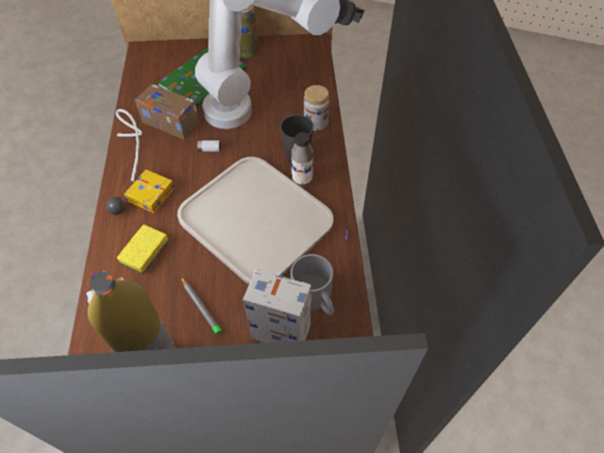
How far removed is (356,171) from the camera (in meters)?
2.445

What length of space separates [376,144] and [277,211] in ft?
2.731

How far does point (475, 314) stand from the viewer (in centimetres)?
96.7

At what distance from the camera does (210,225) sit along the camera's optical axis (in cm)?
113.6

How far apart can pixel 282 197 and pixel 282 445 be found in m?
0.514

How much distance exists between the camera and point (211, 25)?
1120mm

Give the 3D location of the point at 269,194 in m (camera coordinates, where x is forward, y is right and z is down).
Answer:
(1.181, -0.073, -0.071)

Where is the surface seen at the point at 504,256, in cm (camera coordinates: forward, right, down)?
(82.3, 31.6, 4.6)

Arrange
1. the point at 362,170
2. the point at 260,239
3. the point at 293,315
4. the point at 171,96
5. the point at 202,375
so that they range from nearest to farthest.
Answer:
the point at 202,375 → the point at 293,315 → the point at 260,239 → the point at 171,96 → the point at 362,170

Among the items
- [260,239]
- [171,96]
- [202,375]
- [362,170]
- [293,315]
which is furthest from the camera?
[362,170]

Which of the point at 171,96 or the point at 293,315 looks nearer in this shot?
the point at 293,315

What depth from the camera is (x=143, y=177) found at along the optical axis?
1180mm

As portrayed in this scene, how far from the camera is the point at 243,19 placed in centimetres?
134.7

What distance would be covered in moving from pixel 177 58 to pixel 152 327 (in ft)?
2.969

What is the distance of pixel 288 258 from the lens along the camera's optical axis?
3.570 ft

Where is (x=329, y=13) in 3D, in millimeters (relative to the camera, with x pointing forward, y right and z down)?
(1148, 61, -463)

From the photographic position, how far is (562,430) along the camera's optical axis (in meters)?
1.792

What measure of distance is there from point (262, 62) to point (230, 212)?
0.510 m

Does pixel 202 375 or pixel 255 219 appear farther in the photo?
pixel 255 219

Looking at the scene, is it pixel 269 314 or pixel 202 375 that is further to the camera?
pixel 269 314

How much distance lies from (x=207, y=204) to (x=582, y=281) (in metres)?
1.659

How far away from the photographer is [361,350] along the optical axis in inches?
25.22

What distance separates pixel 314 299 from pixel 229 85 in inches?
21.27
